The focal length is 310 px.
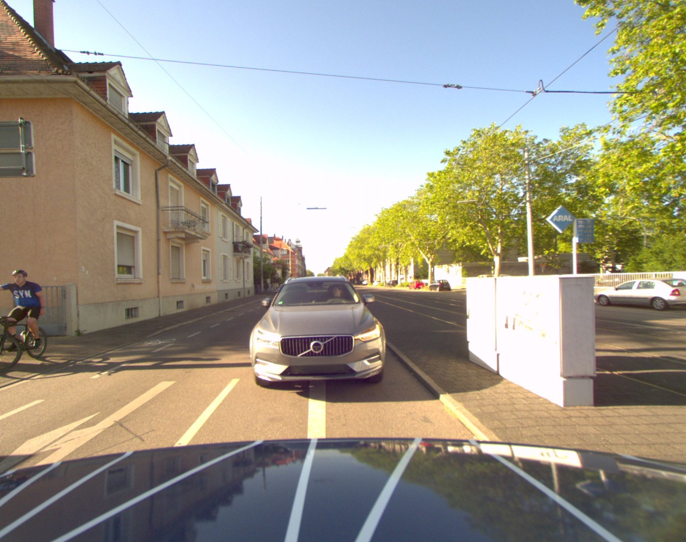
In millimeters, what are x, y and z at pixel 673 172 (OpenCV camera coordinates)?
(13185, -3929, 13947)

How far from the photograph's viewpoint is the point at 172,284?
573 inches

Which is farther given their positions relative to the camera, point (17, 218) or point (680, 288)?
point (680, 288)

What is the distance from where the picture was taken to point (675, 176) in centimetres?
1533

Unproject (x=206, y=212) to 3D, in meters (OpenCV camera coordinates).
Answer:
(-9.38, -3.94, 20.22)

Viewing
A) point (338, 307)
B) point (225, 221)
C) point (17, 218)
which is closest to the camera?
point (338, 307)

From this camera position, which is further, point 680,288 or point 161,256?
point 680,288

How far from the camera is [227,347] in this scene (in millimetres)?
7769

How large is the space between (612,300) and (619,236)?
4093cm

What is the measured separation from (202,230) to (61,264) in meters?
8.21

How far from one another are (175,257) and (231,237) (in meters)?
9.92

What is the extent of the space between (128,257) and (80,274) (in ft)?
9.40

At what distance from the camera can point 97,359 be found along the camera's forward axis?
6739mm

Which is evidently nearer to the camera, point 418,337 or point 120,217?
point 418,337

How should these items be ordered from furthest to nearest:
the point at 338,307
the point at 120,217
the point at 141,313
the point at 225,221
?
the point at 225,221 > the point at 141,313 > the point at 120,217 > the point at 338,307

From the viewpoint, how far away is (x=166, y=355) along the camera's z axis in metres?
7.14

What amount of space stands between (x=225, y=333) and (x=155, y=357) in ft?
11.0

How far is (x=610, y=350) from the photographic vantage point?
6744 mm

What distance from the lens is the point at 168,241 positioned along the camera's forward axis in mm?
14265

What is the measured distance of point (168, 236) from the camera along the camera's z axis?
14166 millimetres

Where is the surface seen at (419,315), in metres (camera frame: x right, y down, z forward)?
(3.11, 1.89, 13.18)

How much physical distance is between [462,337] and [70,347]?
10.5 m

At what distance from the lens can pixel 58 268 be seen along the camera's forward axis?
8436 mm
